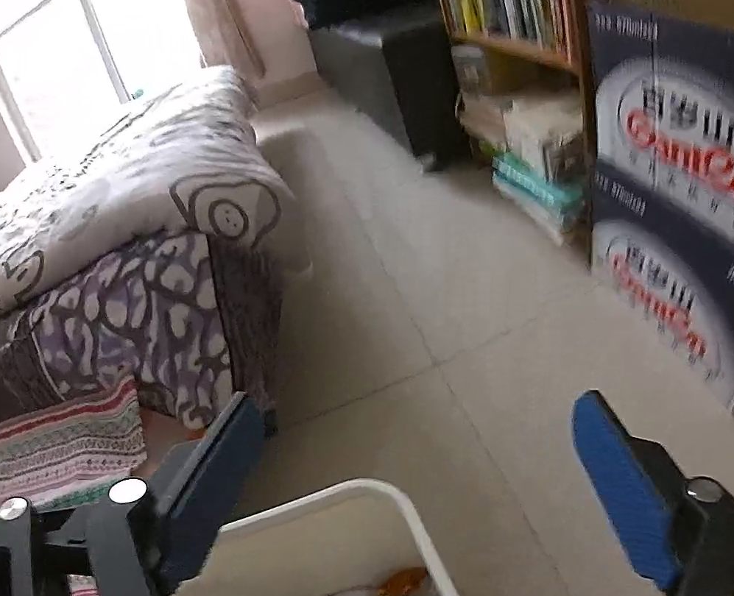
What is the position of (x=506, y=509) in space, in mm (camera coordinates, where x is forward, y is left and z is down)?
(506, -167, 267)

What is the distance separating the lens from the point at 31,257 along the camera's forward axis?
518 millimetres

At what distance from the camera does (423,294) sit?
83.6cm

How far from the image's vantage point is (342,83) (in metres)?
1.643

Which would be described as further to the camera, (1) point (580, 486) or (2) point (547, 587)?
(1) point (580, 486)

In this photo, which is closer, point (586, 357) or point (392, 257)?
point (586, 357)

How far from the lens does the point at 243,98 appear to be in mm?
1124

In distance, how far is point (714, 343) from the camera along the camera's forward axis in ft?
1.503

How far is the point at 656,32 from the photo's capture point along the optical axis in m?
0.353

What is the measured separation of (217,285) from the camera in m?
0.527

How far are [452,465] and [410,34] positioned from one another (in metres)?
0.876

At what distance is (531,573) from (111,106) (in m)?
2.721

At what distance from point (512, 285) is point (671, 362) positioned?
0.316 meters

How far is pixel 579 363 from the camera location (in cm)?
62.0

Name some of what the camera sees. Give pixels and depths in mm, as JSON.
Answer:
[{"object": "orange scrap", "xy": [402, 584], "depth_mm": 416}]

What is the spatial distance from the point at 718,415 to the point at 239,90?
1.338 metres

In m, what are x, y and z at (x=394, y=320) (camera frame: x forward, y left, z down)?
(0.809, -0.048, 0.040)

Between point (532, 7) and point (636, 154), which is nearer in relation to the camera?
point (636, 154)
